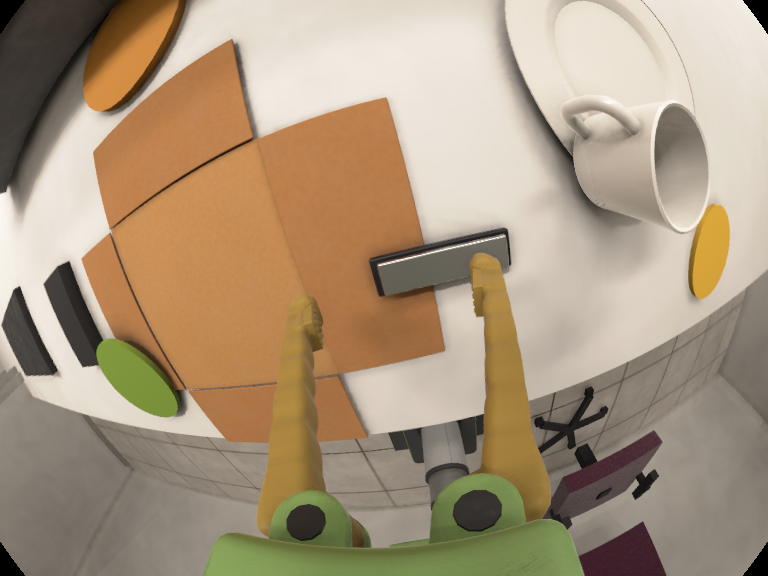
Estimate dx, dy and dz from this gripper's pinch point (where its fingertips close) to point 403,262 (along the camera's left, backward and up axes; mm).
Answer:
(-9, -40, 21)

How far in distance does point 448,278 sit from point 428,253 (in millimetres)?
27

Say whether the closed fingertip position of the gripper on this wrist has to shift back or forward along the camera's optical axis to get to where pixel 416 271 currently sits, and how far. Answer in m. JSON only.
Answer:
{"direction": "forward", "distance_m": 0.043}

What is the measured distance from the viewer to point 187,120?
17.6 cm

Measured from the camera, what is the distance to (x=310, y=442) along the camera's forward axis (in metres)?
0.071

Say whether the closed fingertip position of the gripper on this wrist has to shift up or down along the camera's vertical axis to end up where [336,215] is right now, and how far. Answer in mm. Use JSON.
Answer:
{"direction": "up", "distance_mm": 60}

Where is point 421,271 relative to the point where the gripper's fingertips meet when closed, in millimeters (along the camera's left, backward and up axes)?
(-24, -43, 15)

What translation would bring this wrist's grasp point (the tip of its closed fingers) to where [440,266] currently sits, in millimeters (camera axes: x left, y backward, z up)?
(-39, -42, 19)

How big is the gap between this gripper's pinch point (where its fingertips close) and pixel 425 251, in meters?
0.061

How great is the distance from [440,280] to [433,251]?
25mm

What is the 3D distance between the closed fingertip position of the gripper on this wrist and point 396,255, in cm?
5.4

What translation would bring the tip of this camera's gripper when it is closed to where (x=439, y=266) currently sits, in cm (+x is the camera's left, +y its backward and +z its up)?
(-3.8, -4.2, 1.9)

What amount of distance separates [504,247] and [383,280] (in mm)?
103

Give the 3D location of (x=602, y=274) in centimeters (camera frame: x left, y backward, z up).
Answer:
(-23.3, -23.2, 1.4)

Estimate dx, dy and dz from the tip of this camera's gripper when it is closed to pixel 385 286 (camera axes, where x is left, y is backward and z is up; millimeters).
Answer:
(5, -47, 3)

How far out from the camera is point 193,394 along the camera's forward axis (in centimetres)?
30.3

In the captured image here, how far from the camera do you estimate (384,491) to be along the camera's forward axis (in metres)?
1.738

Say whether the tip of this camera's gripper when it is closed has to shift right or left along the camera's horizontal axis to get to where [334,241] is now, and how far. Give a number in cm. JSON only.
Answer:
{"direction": "left", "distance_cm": 4.6}

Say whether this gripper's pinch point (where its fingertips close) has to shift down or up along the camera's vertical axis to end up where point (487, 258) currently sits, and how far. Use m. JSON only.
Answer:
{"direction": "up", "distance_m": 0.019}

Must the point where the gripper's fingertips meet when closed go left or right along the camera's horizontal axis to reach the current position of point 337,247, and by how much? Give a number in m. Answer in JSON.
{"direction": "left", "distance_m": 0.044}
